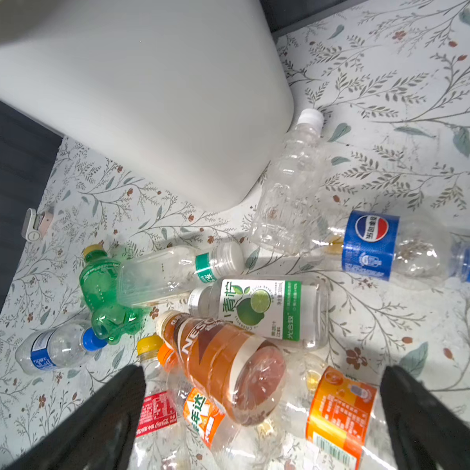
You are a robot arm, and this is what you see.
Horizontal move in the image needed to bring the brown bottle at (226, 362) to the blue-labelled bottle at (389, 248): right.
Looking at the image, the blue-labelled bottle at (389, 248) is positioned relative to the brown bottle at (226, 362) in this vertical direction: up.
